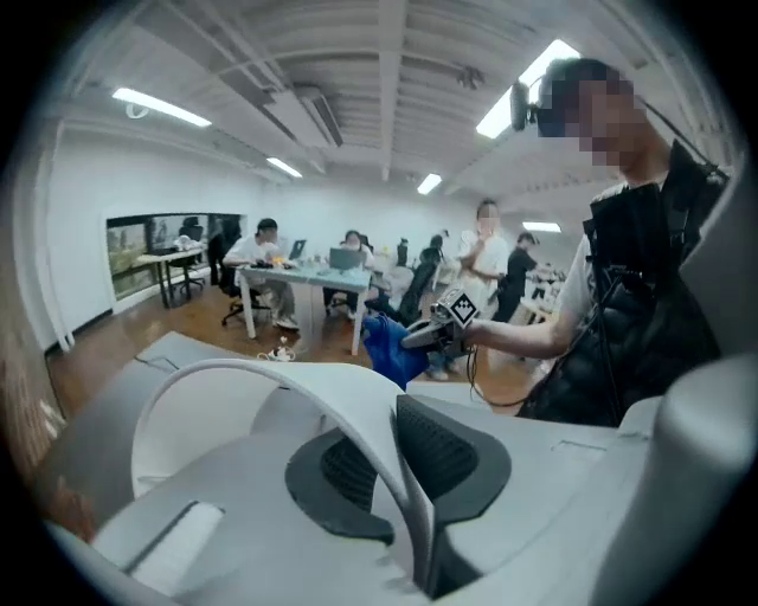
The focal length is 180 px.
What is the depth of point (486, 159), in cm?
228.4
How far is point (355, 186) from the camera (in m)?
4.029
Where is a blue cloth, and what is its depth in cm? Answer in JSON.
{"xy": [400, 365], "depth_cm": 38.0}
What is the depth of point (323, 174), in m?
3.884
